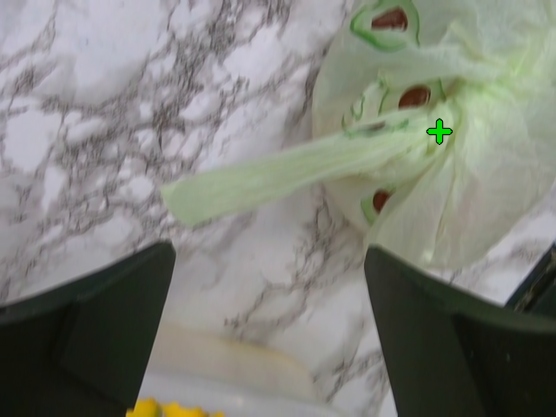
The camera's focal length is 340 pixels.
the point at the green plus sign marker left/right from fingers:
0.10 metres to the right
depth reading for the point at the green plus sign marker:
0.20 metres
